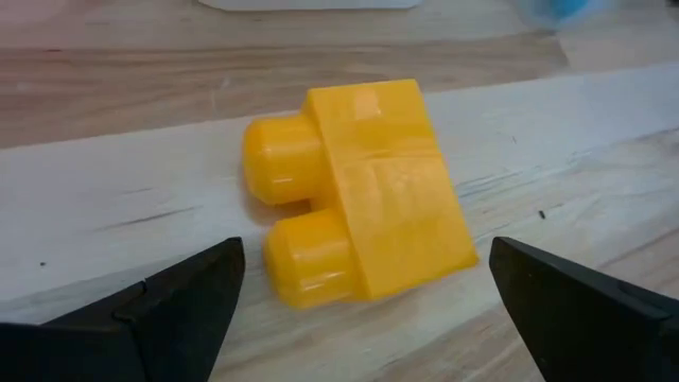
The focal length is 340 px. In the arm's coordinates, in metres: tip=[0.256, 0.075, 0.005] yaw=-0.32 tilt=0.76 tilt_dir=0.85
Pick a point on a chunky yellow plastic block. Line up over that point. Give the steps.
Chunky yellow plastic block: pixel (347, 155)
Where the gripper would land: (373, 254)
Offset right in the picture ≈ -0.013 m
Offset up in the picture ≈ 0.026 m
Picture right, in the arm's axes = (cos(yaw), sin(yaw)) = (cos(-0.32), sin(-0.32)) = (0.949, -0.315)
Picture up, in the arm's axes = (-sin(yaw), cos(yaw)) = (0.315, 0.949)
Move = offset right * picture right + offset up * picture up = -0.013 * (0.949, -0.315) + 0.026 * (0.315, 0.949) = (-0.004, 0.029) m
New position = tip + move = (0.256, 0.075) + (-0.004, 0.029) = (0.252, 0.104) m
Distance to move = sqrt((-0.004)^2 + 0.029^2) = 0.029 m
Lined up already (within 0.02 m)? 0.029 >= 0.02, so no
